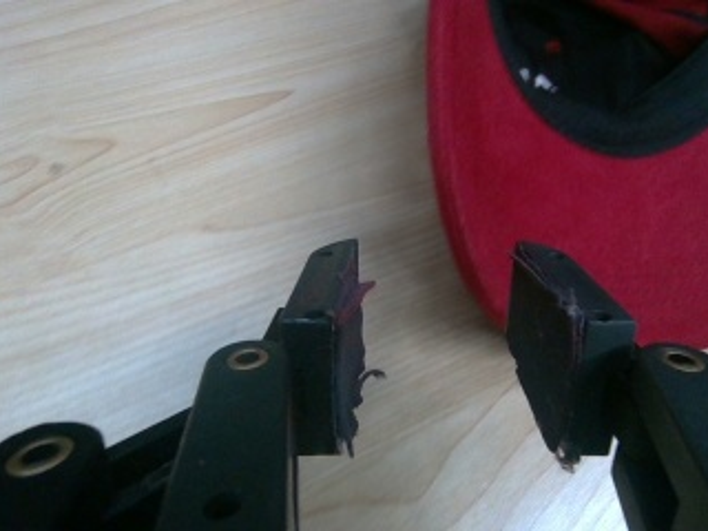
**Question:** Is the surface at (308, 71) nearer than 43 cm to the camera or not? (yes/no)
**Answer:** Yes

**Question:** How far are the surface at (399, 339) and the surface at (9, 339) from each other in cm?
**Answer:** 11.6

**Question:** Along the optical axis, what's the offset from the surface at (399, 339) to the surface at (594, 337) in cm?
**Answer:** -8.7

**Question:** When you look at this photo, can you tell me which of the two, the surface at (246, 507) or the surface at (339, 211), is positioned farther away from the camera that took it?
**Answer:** surface at (339, 211)

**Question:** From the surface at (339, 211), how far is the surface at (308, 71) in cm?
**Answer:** 7.5

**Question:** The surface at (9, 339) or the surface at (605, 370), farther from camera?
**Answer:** surface at (9, 339)

